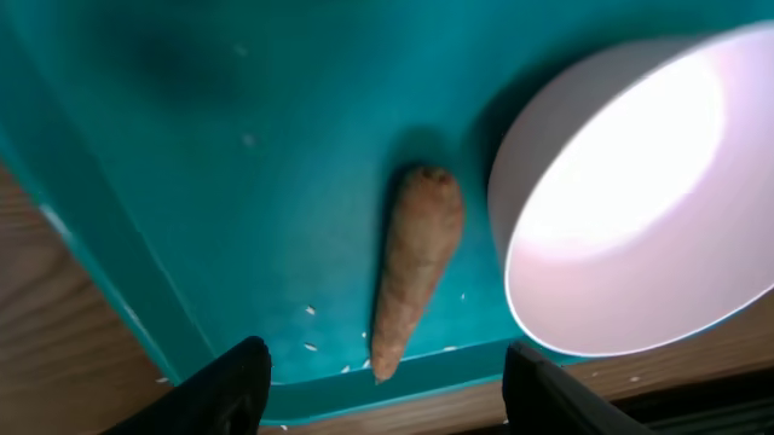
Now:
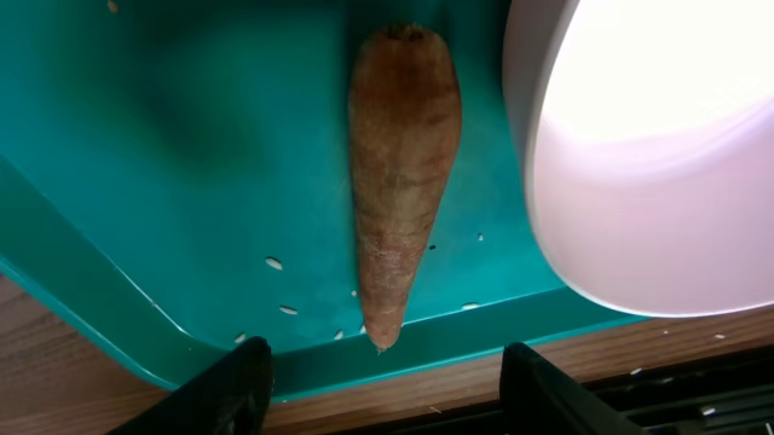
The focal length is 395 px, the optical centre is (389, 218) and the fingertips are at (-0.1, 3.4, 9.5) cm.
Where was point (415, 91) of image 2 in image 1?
[441, 210]
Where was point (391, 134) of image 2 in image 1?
[423, 233]
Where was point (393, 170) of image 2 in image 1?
[420, 255]
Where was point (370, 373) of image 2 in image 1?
[364, 402]
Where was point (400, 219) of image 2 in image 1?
[419, 284]
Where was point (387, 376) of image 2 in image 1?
[378, 405]
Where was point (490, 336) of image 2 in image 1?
[460, 373]
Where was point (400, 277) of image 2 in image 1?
[409, 324]
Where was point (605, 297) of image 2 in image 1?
[550, 342]
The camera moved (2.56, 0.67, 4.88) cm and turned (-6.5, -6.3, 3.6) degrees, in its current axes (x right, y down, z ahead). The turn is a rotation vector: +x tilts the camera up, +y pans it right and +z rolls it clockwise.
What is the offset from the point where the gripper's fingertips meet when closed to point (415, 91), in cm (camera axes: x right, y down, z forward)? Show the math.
In image 1: (441, 210)
Lens distortion: small
With the camera's turn undone = (441, 210) rotated by (6.5, 6.3, -3.6) degrees = (485, 159)
Parallax in x = 485 - 415 = 70 px
Pixels from centre = 485 - 389 = 96 px
Depth = (focal length * move right - pixels from centre * move ahead) / parallax = (395 * 2.56 - 96 * 4.88) / 70 = (1011.2 - 468.48) / 70 = 542.72 / 70 = 7.8 cm
Right of the camera = (x - centre x) * depth / focal length = (415 - 389) * 7.8 / 395 = 0.5 cm
Down from the camera = (y - centre y) * depth / focal length = (91 - 218) * 7.8 / 395 = -2.5 cm
From the fingertips = (right, down, depth) - fingertips = (0.5, -2.5, 7.8) - (-0.1, 3.4, 9.5) = (0.6, -5.9, -1.7) cm
Would closing now pinch that exact spot? no
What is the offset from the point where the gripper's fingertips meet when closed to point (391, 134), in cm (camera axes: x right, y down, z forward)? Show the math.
In image 1: (423, 233)
Lens distortion: small
With the camera's turn undone = (423, 233) rotated by (6.5, 6.3, -3.6) degrees = (467, 184)
Parallax in x = 467 - 391 = 76 px
Pixels from centre = 467 - 389 = 78 px
Depth = (focal length * move right - pixels from centre * move ahead) / parallax = (395 * 2.56 - 78 * 4.88) / 76 = (1011.2 - 380.64) / 76 = 630.56 / 76 = 8.3 cm
Right of the camera = (x - centre x) * depth / focal length = (391 - 389) * 8.3 / 395 = 0.0 cm
Down from the camera = (y - centre y) * depth / focal length = (134 - 218) * 8.3 / 395 = -1.8 cm
From the fingertips = (right, down, depth) - fingertips = (0.0, -1.8, 8.3) - (-0.1, 3.4, 9.5) = (0.1, -5.2, -1.2) cm
Would closing now pinch that exact spot? no
